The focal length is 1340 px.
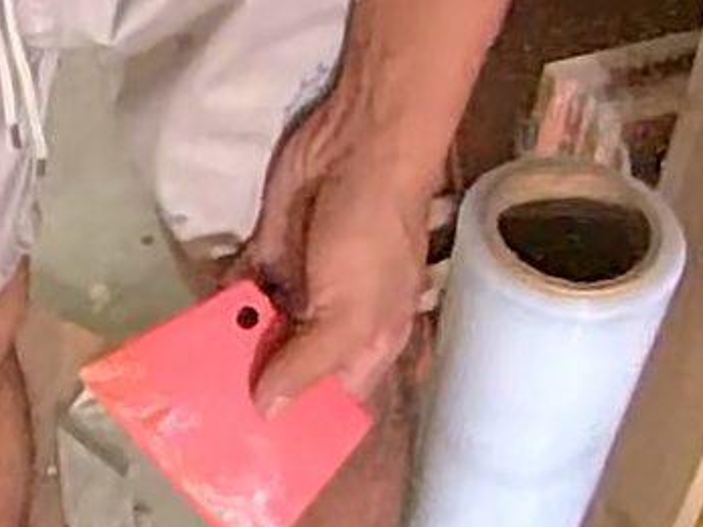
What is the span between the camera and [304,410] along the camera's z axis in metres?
0.560

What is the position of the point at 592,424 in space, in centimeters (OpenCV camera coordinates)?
(13.3, 9.0, 75.3)

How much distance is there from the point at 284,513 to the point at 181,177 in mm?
151

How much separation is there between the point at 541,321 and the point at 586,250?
43mm

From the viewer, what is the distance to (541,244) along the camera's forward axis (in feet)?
2.280

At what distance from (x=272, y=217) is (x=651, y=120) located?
0.330 meters

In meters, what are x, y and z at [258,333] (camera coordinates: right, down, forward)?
(-0.039, 0.029, 0.558)

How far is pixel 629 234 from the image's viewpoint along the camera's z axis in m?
0.692

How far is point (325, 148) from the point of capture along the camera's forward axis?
0.535 metres

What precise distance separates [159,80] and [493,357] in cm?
25.6

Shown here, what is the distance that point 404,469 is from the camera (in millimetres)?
775

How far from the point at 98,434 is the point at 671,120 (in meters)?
0.593

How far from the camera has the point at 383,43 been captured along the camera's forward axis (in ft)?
1.657

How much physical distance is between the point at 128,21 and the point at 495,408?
1.068ft

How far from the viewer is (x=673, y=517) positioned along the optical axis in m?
0.895

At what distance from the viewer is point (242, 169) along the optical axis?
573 millimetres

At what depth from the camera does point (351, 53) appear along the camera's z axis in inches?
20.90

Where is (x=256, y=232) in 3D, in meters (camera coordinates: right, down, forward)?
(-0.042, -0.014, 0.586)
